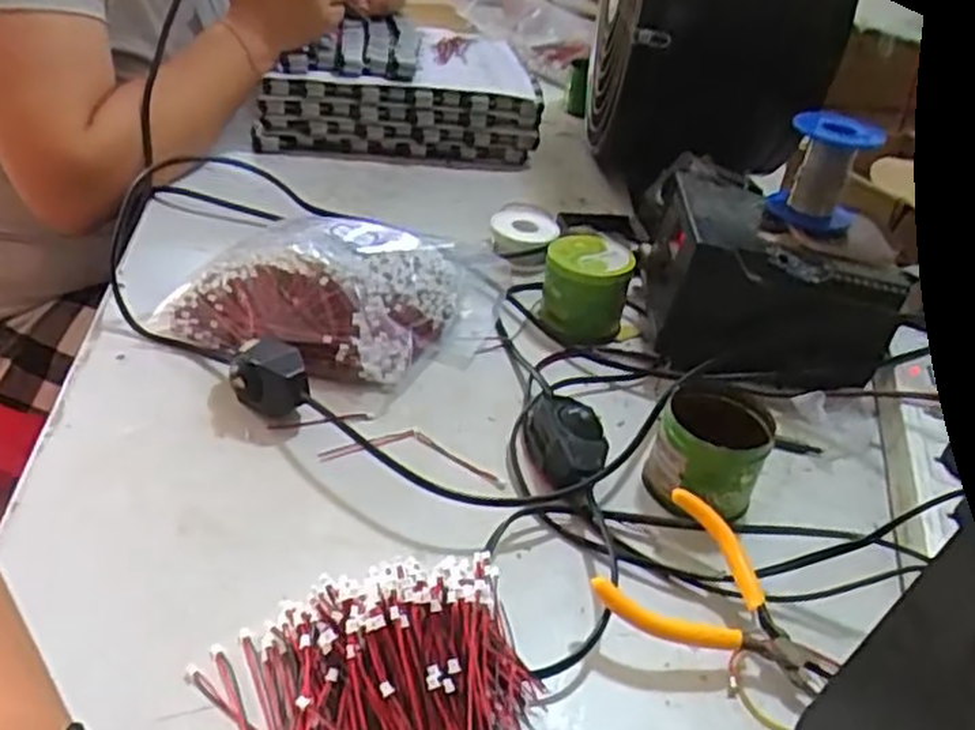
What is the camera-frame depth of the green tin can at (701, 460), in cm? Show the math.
Edge pixels: (729, 387), (677, 515)
Physical size across the view ≈ 7.3 cm
Size in the image = √((729 − 677)² + (515 − 387)²) = 138 px
Focal length ≈ 830 px
Distance = focal length × physical size / size in the image = 830 × 7.3 / 138 = 43.9 cm
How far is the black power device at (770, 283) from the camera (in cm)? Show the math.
Edge pixels: (643, 275), (907, 277)
Physical size across the view ≈ 17.4 cm
Size in the image = √((907 − 643)² + (277 − 275)²) = 264 px
Distance = focal length × physical size / size in the image = 830 × 17.4 / 264 = 54.7 cm
